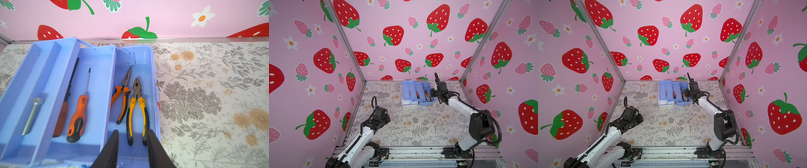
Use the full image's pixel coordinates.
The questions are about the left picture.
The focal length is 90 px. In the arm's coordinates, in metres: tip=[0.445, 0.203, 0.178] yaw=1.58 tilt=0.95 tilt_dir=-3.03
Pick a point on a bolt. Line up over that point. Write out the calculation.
Bolt: at (32, 114)
Where the gripper would land: (141, 134)
Gap right in the picture ≈ -0.195 m
Gap up in the picture ≈ 0.031 m
Picture right, in the arm's axes = (cos(yaw), sin(yaw)) = (cos(1.58), sin(1.58)) = (-0.009, 1.000)
Picture up, in the arm's axes = (-sin(yaw), cos(yaw)) = (-1.000, -0.009)
Move = gap right × picture right + gap up × picture up = -0.195 × (-0.009, 1.000) + 0.031 × (-1.000, -0.009) = (-0.029, -0.195) m
Goal = tip + move = (0.445, 0.203) + (-0.029, -0.195) = (0.416, 0.008) m
Distance to move = √((-0.029)² + (-0.195)²) = 0.197 m
Lined up to begin with (within 0.02 m)? 0.197 ≥ 0.02, so no
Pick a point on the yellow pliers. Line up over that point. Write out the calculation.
Yellow pliers: at (142, 105)
Where the gripper would land: (141, 134)
Gap right in the picture ≈ 0.008 m
Gap up in the picture ≈ 0.064 m
Picture right, in the arm's axes = (cos(yaw), sin(yaw)) = (cos(1.58), sin(1.58)) = (-0.009, 1.000)
Picture up, in the arm's axes = (-sin(yaw), cos(yaw)) = (-1.000, -0.009)
Move = gap right × picture right + gap up × picture up = 0.008 × (-0.009, 1.000) + 0.064 × (-1.000, -0.009) = (-0.064, 0.007) m
Goal = tip + move = (0.445, 0.203) + (-0.064, 0.007) = (0.381, 0.210) m
Distance to move = √((-0.064)² + 0.007²) = 0.064 m
Lined up to begin with (within 0.02 m)? 0.064 ≥ 0.02, so no
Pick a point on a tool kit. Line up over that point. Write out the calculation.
Tool kit: at (100, 69)
Where the gripper would land: (141, 134)
Gap right in the picture ≈ -0.095 m
Gap up in the picture ≈ 0.140 m
Picture right, in the arm's axes = (cos(yaw), sin(yaw)) = (cos(1.58), sin(1.58)) = (-0.009, 1.000)
Picture up, in the arm's axes = (-sin(yaw), cos(yaw)) = (-1.000, -0.009)
Move = gap right × picture right + gap up × picture up = -0.095 × (-0.009, 1.000) + 0.140 × (-1.000, -0.009) = (-0.139, -0.096) m
Goal = tip + move = (0.445, 0.203) + (-0.139, -0.096) = (0.306, 0.107) m
Distance to move = √((-0.139)² + (-0.096)²) = 0.169 m
Lined up to begin with (within 0.02 m)? 0.169 ≥ 0.02, so no
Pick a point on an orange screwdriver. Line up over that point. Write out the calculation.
Orange screwdriver: at (78, 114)
Where the gripper would land: (141, 134)
Gap right in the picture ≈ -0.116 m
Gap up in the picture ≈ 0.032 m
Picture right, in the arm's axes = (cos(yaw), sin(yaw)) = (cos(1.58), sin(1.58)) = (-0.009, 1.000)
Picture up, in the arm's axes = (-sin(yaw), cos(yaw)) = (-1.000, -0.009)
Move = gap right × picture right + gap up × picture up = -0.116 × (-0.009, 1.000) + 0.032 × (-1.000, -0.009) = (-0.031, -0.116) m
Goal = tip + move = (0.445, 0.203) + (-0.031, -0.116) = (0.414, 0.087) m
Distance to move = √((-0.031)² + (-0.116)²) = 0.120 m
Lined up to begin with (within 0.02 m)? 0.120 ≥ 0.02, so no
